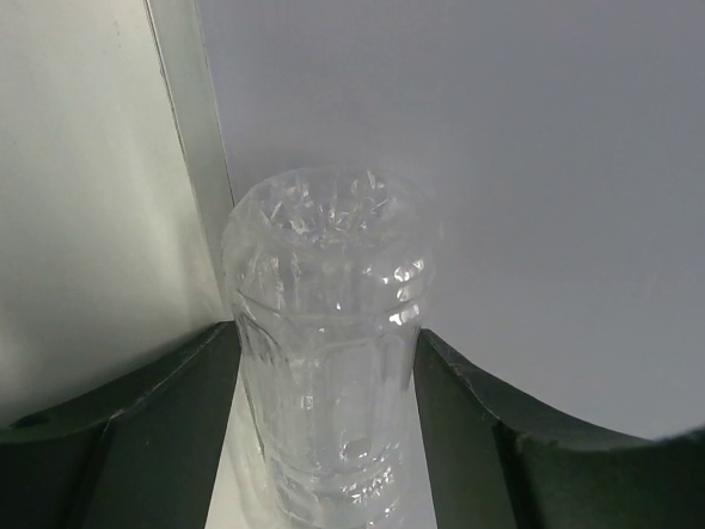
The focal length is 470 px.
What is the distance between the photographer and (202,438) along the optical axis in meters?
0.11

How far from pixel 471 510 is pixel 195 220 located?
0.09 meters

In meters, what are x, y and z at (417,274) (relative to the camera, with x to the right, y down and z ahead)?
(0.018, 0.003, 0.132)

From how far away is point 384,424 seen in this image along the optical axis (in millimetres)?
146

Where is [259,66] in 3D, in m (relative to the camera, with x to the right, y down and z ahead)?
(-0.025, -0.053, 0.125)

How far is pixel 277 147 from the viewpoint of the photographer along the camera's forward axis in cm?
13.5

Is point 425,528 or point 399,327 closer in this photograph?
point 399,327

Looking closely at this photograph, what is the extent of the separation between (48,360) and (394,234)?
0.08 m

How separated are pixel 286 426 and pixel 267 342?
0.03 m

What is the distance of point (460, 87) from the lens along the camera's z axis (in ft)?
0.38

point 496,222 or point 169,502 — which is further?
point 496,222

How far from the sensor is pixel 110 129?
91mm

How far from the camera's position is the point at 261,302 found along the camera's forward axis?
12.1 cm

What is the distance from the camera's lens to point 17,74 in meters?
0.07

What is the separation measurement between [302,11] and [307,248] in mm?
59

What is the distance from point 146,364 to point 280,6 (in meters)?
0.09

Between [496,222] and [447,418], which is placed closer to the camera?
[447,418]

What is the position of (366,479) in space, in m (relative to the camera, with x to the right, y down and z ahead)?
(0.005, 0.072, 0.155)

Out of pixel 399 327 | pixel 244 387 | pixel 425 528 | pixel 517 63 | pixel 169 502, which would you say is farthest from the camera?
pixel 425 528

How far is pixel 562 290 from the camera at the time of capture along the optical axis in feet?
0.45

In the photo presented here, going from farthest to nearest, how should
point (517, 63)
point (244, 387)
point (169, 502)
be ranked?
point (244, 387) → point (517, 63) → point (169, 502)

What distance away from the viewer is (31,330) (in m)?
0.08
